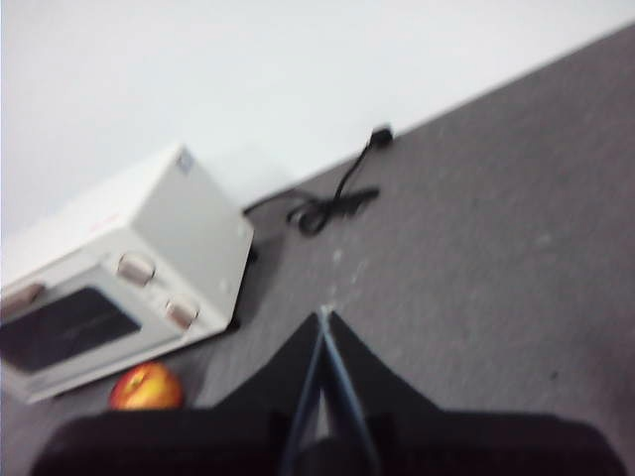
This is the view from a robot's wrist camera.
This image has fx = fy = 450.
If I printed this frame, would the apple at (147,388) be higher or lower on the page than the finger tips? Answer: The apple at (147,388) is lower in the frame.
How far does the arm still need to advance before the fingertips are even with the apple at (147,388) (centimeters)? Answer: The apple at (147,388): 27.0 cm.
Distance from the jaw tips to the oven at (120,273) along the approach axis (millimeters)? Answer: Looks like 310 mm.
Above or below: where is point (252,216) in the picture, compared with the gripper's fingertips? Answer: Point (252,216) appears above the gripper's fingertips in the picture.
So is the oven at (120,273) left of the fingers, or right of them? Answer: Left!
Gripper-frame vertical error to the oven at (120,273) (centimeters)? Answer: The up/down move of the end effector in its own frame that lines it up with the oven at (120,273) is 13.4 cm down.
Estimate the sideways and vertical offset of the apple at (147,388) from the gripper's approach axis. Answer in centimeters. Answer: It's 18.8 cm left and 24.9 cm down in the gripper's frame.
